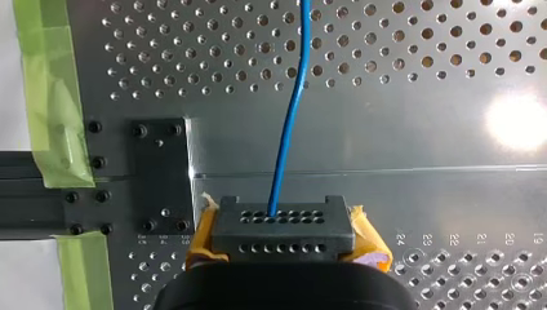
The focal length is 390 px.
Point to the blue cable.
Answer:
[290,116]

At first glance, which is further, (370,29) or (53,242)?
(53,242)

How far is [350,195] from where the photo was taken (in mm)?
310

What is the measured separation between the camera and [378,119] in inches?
11.72

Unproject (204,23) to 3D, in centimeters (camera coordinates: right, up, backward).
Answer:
(-5.6, 11.2, -30.7)

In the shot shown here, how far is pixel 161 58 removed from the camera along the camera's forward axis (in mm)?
316

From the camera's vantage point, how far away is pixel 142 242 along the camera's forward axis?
1.131 feet

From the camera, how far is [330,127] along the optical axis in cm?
30.4

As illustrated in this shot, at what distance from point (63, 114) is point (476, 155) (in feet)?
1.10

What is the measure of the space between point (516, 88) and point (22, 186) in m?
0.42

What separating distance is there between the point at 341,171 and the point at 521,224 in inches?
5.49

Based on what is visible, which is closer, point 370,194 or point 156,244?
point 370,194

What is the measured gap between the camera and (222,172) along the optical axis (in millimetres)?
324

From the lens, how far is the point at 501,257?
0.981 feet

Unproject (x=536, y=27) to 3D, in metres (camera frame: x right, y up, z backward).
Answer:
(0.182, 0.097, -0.271)

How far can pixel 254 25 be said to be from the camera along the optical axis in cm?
30.1

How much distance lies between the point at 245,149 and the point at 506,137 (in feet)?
0.64

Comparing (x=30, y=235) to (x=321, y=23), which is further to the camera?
(x=30, y=235)
